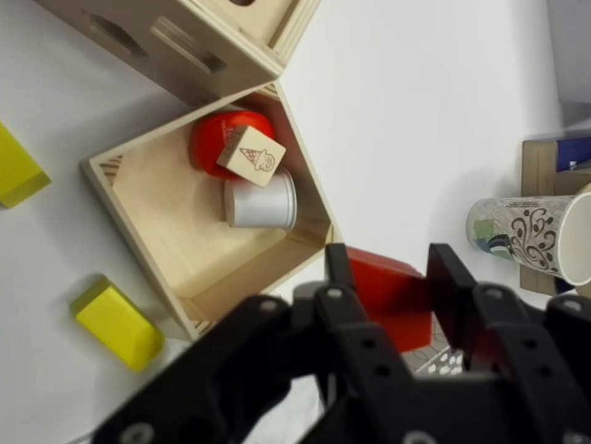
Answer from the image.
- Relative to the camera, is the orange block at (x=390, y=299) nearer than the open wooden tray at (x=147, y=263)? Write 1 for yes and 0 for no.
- 1
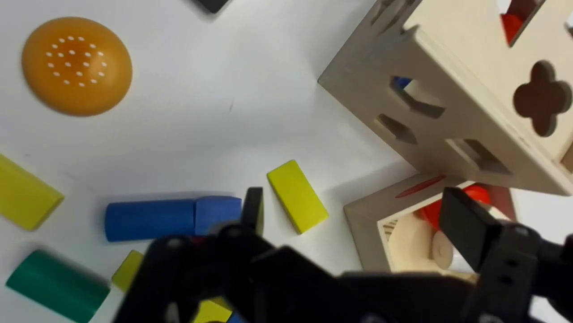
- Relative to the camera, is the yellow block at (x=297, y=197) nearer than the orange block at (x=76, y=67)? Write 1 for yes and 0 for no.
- 0
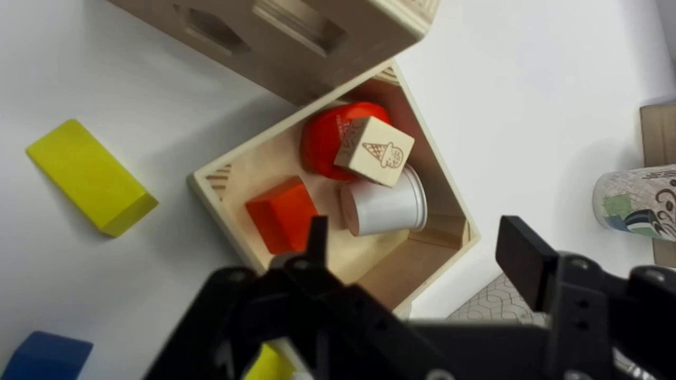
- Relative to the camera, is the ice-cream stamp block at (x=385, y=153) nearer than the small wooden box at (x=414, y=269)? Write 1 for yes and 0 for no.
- 1
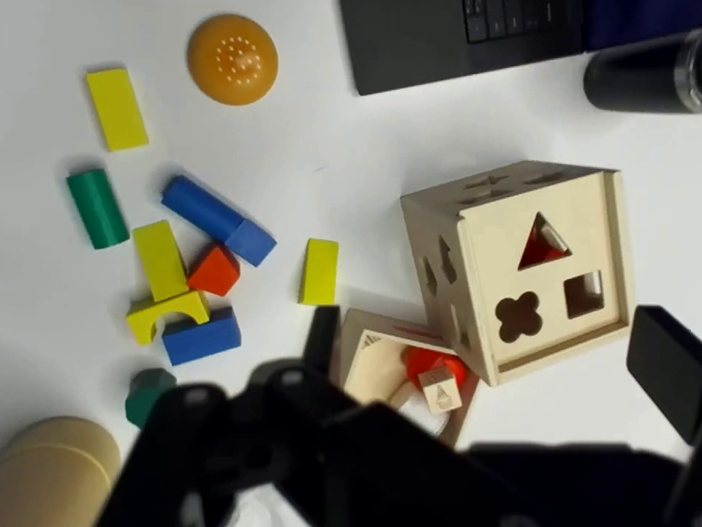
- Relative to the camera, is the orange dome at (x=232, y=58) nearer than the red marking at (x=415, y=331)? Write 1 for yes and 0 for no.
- 1
